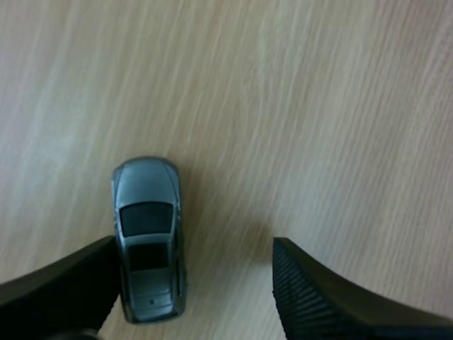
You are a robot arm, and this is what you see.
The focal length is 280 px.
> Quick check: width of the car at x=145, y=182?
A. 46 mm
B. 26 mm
B
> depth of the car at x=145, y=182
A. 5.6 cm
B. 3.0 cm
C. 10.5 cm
C
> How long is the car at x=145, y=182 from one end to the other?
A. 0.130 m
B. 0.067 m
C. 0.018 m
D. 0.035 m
B
